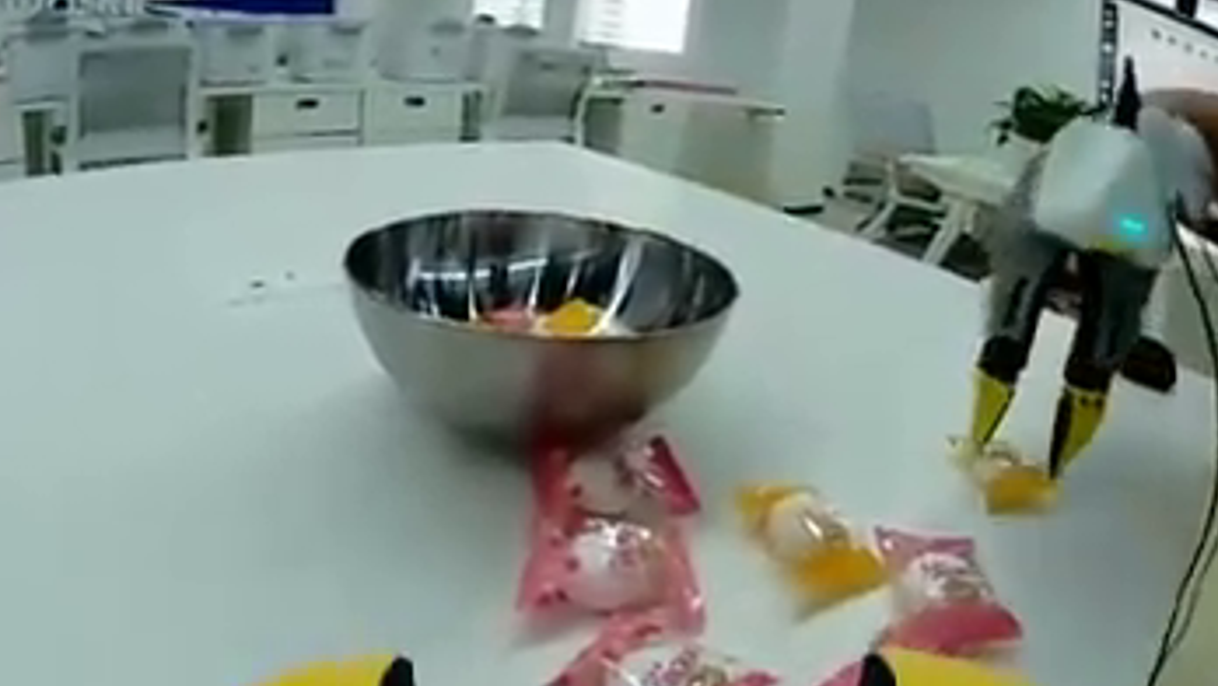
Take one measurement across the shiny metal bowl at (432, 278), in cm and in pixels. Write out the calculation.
True size ≈ 15.8 cm
Edge pixels: (362, 325), (722, 325)
Size in the image = 722 - 362 = 360 px
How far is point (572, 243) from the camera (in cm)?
44.5
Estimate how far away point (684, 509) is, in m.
0.33
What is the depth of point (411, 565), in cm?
27.4
